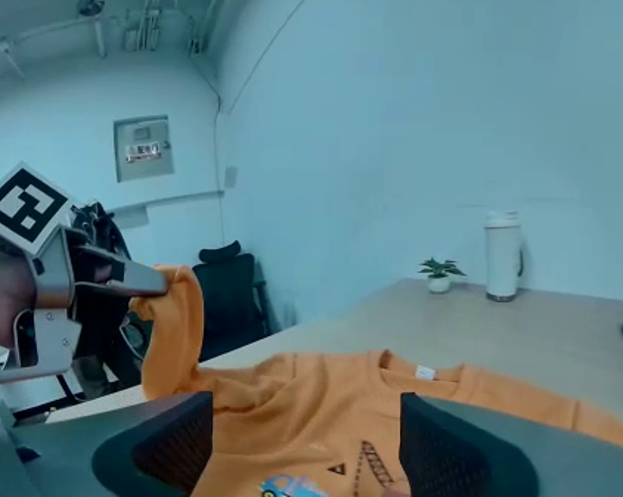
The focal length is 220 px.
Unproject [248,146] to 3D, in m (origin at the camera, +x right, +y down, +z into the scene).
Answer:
(-0.434, -0.735, 1.529)

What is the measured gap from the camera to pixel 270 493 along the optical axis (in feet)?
0.37

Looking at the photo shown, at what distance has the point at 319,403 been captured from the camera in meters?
0.21

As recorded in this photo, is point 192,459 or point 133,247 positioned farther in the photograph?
point 133,247

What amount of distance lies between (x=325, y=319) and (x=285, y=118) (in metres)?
1.08

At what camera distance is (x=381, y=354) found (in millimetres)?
276

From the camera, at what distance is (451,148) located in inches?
22.19

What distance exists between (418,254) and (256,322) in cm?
114.9

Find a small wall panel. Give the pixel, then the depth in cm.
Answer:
[145, 146], 150.9 cm

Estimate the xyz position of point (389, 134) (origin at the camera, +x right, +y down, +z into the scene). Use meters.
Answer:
(0.257, -0.383, 0.712)

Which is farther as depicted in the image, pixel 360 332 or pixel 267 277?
pixel 267 277

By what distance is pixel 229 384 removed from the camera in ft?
0.73

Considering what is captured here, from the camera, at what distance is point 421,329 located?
1.232 ft

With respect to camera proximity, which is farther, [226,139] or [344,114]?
[226,139]

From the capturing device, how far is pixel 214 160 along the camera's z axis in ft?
5.96

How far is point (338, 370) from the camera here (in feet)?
0.87

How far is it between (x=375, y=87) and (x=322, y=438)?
94.0 cm

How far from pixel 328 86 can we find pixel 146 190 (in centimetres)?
151.4
